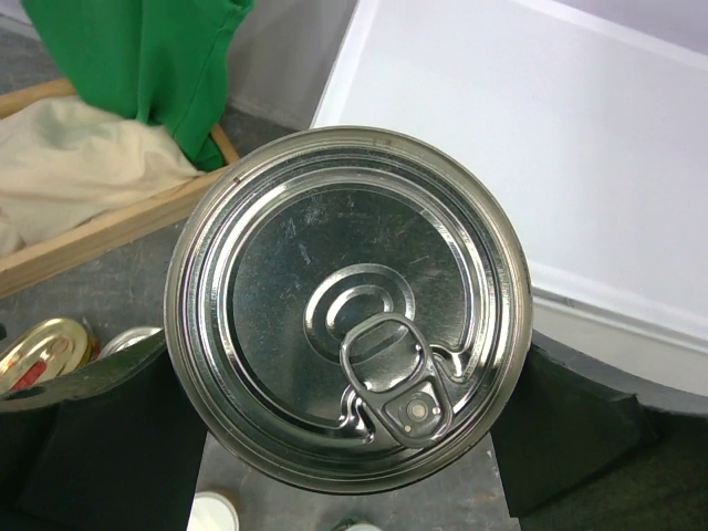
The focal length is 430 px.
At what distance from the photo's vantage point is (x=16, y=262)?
0.470m

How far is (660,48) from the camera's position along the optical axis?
406mm

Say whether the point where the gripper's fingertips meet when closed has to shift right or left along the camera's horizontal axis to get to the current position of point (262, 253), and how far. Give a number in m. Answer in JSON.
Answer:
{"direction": "left", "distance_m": 0.020}

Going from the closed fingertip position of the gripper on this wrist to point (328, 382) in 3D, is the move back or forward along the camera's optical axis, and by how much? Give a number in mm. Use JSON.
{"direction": "back", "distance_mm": 49}

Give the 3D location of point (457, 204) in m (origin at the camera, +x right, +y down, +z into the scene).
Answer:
(0.025, -0.015, 0.106)

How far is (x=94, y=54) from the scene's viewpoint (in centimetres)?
45.5

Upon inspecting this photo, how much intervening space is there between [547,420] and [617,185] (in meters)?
0.301

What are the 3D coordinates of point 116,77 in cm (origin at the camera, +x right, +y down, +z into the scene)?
(-25.6, -20.4, 46.2)

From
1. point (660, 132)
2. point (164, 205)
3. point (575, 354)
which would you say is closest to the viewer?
point (575, 354)

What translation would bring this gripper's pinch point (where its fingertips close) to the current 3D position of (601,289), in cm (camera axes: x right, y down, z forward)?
(16.5, -0.2, 13.4)

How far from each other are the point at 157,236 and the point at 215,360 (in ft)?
1.722

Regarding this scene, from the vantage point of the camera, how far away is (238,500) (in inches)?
18.44

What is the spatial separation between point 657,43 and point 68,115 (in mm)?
671

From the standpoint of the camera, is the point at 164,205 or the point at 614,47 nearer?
the point at 614,47

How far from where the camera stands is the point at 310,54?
1.806 ft

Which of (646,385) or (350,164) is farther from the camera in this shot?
(350,164)

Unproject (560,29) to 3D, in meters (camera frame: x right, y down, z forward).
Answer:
(0.188, -0.217, 0.390)

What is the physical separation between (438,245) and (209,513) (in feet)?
1.317

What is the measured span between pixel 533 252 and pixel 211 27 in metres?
0.313

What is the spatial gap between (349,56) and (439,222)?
0.863 ft

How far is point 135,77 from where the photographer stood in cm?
44.2

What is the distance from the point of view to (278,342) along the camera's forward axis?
0.101 metres

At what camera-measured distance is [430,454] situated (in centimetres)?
10.0

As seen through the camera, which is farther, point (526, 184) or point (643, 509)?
point (526, 184)

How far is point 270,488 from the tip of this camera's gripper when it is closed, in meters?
0.412

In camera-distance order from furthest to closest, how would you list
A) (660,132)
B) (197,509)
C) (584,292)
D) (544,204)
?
(197,509) → (660,132) → (544,204) → (584,292)

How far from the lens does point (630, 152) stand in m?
0.346
